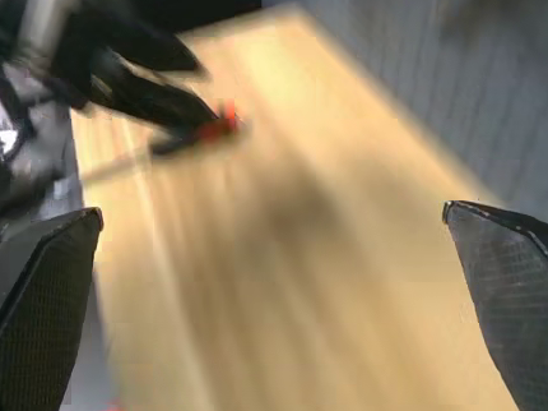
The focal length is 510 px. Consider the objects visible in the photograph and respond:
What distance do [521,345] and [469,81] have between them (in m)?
0.33

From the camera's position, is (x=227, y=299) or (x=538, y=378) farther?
(x=227, y=299)

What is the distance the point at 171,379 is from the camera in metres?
0.30

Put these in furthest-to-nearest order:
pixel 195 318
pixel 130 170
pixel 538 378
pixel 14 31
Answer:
1. pixel 130 170
2. pixel 195 318
3. pixel 14 31
4. pixel 538 378

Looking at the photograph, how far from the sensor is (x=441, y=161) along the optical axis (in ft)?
1.27

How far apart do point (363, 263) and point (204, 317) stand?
11.1 centimetres

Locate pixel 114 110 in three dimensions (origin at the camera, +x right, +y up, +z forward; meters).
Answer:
(-0.108, 0.064, 0.328)

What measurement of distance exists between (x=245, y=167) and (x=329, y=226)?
9.5cm

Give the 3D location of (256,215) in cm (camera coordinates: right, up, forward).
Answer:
(-1.4, -0.7, 38.1)

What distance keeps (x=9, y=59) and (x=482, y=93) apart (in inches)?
12.50

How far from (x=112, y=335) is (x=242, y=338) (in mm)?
87

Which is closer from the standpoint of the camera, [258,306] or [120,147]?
[258,306]

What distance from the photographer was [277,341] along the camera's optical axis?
308 millimetres

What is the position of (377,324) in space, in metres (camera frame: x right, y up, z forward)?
(0.062, -0.071, 0.311)

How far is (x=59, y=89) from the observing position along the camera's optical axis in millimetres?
278

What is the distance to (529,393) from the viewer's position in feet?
0.27

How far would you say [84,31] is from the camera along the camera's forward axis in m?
0.27

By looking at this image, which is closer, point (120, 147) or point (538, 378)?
point (538, 378)

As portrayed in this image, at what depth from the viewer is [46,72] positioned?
26.3cm

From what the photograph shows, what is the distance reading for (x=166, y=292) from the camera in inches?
13.40

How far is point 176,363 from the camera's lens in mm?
306

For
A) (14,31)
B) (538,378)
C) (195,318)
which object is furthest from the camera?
(195,318)

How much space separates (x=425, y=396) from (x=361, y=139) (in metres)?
0.21
